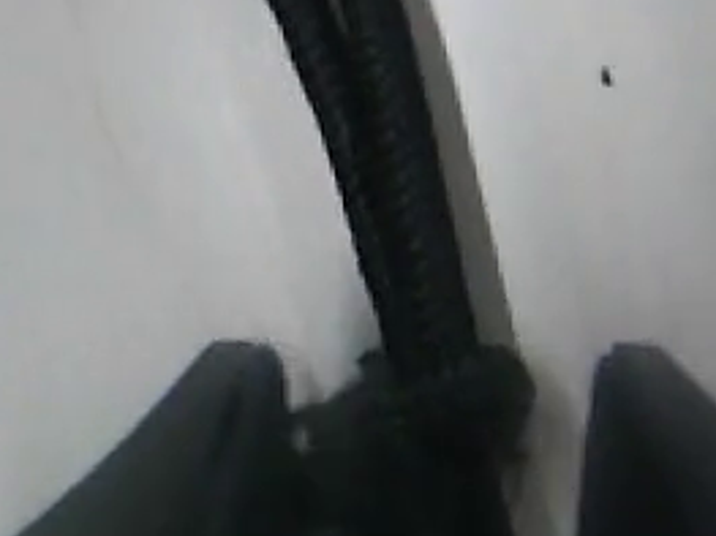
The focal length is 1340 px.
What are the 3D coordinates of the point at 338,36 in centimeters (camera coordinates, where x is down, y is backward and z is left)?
(-2.5, -14.3, 0.2)

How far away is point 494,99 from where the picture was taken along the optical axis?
14.6cm

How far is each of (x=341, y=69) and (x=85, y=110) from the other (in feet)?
0.112

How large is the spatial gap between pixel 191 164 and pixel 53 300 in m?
0.024

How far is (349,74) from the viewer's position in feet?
0.467

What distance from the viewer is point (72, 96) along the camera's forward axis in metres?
0.159

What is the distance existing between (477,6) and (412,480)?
51 millimetres

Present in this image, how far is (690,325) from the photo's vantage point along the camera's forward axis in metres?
0.142

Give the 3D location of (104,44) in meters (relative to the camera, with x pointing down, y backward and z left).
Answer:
(-0.026, -0.157, 0.029)

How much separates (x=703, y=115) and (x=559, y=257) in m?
0.022

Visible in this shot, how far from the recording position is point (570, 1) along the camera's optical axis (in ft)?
0.467

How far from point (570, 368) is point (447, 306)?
0.016 m

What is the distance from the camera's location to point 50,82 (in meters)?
0.159

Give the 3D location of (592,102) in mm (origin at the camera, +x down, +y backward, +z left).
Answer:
(-18, -143, -25)

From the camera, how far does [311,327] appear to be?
15.3 cm

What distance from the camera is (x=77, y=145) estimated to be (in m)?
0.159

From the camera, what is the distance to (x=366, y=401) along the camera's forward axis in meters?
0.145

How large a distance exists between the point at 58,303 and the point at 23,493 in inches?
0.90
